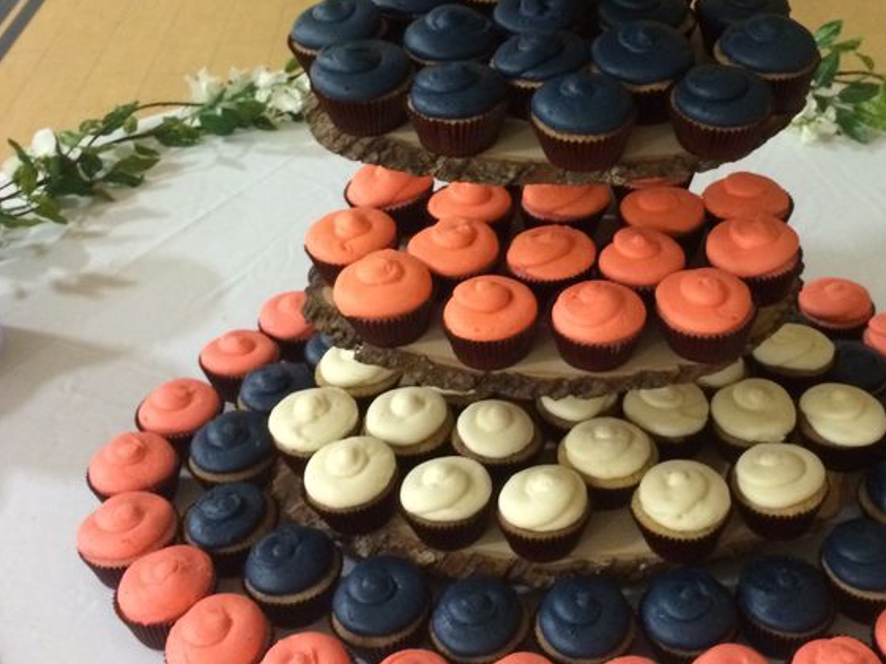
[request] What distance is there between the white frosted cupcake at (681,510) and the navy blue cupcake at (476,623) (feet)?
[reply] 0.5
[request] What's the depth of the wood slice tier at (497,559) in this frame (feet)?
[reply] 4.3
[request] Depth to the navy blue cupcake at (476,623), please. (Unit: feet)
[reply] 4.0
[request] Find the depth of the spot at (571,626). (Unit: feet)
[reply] 4.0
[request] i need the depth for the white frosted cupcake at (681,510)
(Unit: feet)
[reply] 4.1
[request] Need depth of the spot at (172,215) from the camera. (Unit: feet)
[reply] 5.7
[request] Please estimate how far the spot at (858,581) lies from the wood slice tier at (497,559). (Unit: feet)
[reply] 0.8
